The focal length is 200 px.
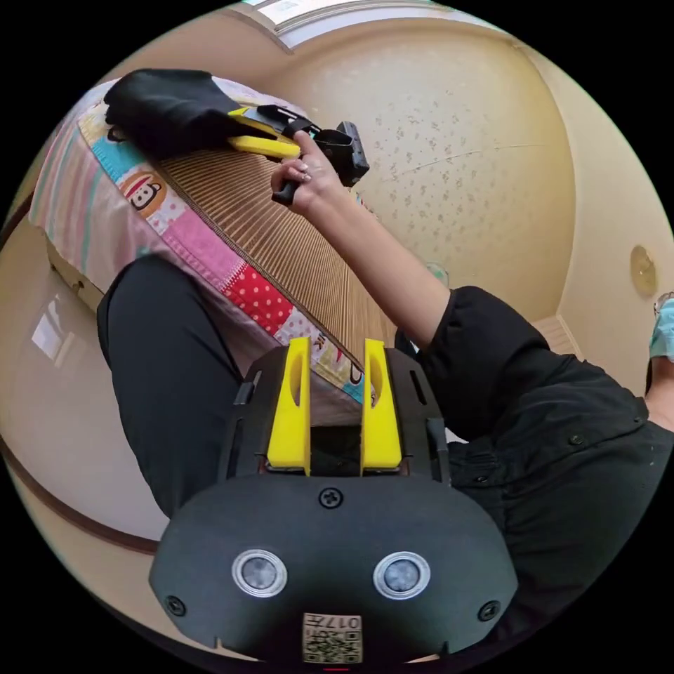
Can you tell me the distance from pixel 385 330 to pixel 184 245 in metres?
0.775

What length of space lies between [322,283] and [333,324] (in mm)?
103

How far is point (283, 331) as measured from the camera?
13.13 inches

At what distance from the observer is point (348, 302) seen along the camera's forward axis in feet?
1.851

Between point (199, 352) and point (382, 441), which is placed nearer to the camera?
point (382, 441)

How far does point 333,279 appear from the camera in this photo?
0.524 meters

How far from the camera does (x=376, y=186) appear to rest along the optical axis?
129.1 centimetres

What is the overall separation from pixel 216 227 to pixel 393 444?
1.081 feet

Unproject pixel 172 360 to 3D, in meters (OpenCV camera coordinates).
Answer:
(-0.166, 0.016, 0.156)

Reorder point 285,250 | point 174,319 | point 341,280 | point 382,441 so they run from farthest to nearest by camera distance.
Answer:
point 341,280 > point 285,250 > point 174,319 > point 382,441

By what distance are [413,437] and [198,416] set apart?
184 millimetres

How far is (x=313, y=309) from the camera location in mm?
393

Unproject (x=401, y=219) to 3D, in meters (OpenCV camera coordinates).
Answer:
(0.539, -1.083, 1.486)

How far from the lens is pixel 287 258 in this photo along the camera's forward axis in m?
0.360

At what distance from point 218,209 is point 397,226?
5.569 ft

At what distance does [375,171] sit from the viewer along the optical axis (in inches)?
47.10

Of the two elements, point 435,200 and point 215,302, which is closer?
point 215,302

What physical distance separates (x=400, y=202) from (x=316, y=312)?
1.583 metres

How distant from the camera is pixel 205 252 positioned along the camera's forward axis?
21.8cm

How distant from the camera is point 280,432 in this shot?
7.0cm

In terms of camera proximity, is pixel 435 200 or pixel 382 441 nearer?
pixel 382 441

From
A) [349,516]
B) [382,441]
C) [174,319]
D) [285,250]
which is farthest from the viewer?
[285,250]

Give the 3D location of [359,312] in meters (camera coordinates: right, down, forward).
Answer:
(0.062, -0.101, 0.624)
